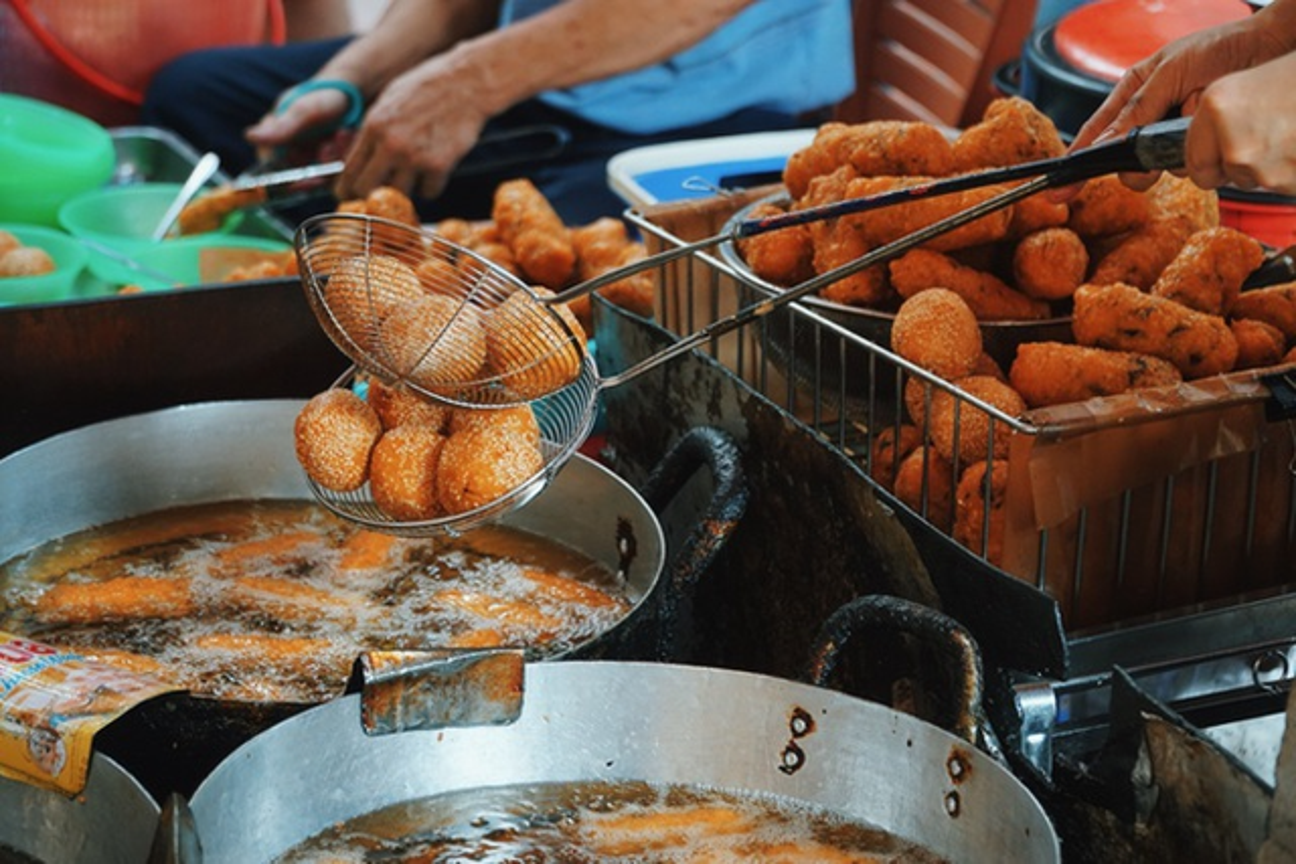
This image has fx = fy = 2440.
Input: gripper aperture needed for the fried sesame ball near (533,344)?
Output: 50 millimeters
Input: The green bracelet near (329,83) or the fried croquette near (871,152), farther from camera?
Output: The green bracelet
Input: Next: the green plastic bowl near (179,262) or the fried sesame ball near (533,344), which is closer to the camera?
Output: The fried sesame ball
